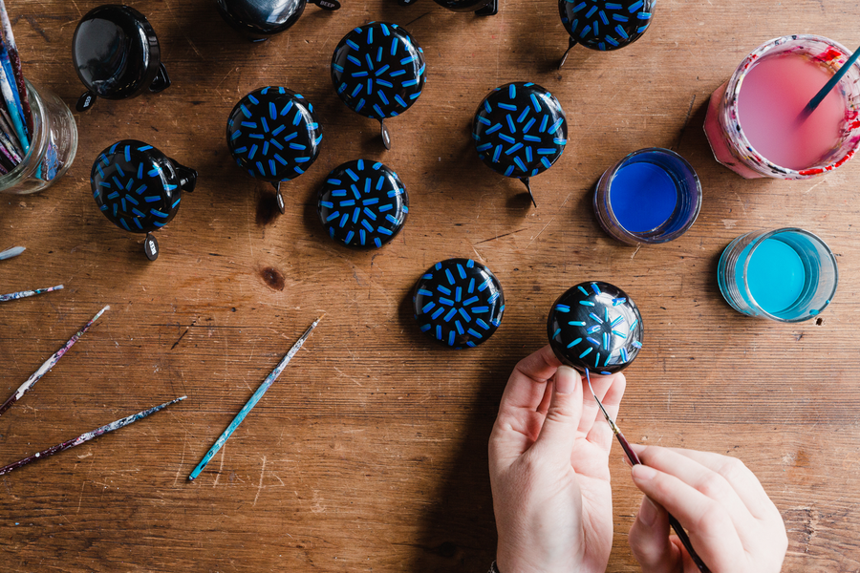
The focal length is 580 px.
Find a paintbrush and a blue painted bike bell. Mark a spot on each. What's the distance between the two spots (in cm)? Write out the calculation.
Paintbrush: pixel (253, 400), depth ≈ 38.2 cm
Blue painted bike bell: pixel (139, 188), depth ≈ 34.8 cm
Gap in the image plane ≈ 14.7 cm
Depth gap = 38.2 − 34.8 = 3.4 cm
Distance = √(gap in the image plane² + depth gap²) = √(14.7² + 3.4²) = 15.1 cm
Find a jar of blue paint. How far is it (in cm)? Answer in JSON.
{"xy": [778, 274], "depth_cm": 37.6}
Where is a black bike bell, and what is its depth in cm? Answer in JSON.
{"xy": [117, 55], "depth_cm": 34.7}
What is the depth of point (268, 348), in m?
0.39
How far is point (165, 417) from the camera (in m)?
0.39
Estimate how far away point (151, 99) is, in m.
0.39
